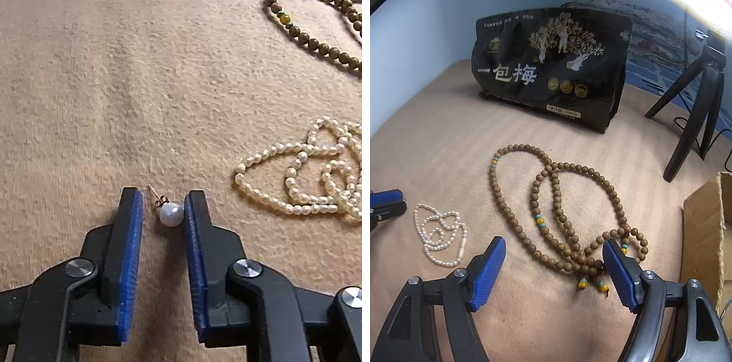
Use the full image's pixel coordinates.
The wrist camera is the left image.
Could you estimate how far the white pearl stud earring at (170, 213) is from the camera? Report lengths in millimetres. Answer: 127 millimetres
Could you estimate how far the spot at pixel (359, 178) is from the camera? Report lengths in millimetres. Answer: 151 millimetres
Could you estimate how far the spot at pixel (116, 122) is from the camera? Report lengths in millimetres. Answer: 142 millimetres
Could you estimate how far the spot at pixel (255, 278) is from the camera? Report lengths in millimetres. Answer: 81 millimetres
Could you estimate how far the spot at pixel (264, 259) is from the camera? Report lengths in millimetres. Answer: 130 millimetres
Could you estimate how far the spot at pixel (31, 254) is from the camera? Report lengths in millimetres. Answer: 116 millimetres
